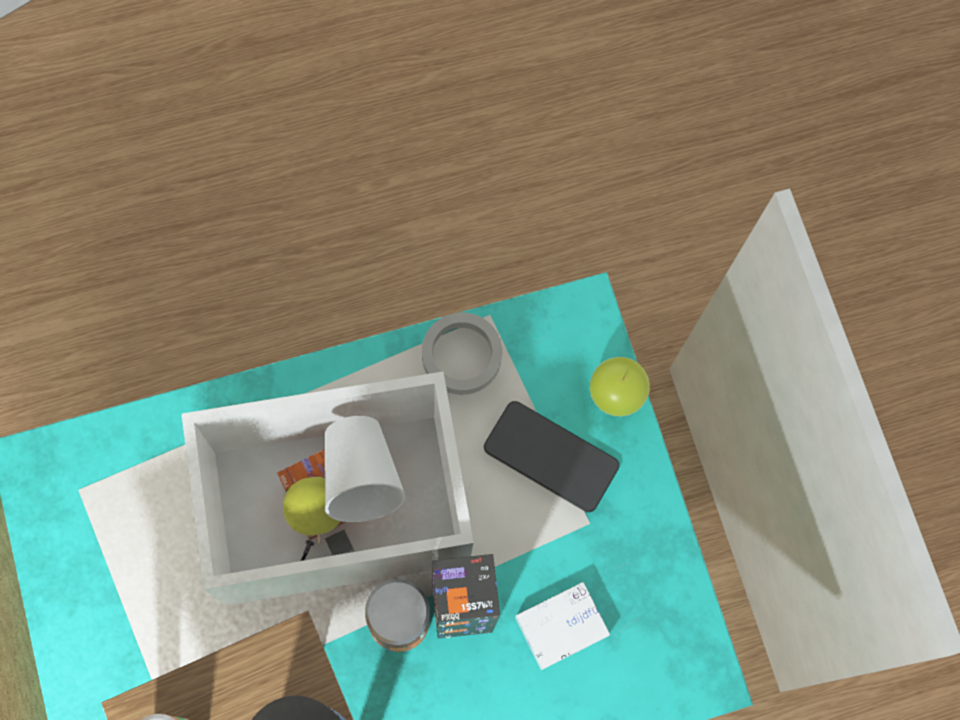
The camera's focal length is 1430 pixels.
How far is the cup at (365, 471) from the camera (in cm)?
166.4
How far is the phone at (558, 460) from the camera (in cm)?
177.6
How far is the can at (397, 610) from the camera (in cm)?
160.9
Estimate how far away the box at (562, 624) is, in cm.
171.2
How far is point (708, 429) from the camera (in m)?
2.425
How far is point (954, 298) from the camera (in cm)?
263.7
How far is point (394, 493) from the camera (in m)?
1.634
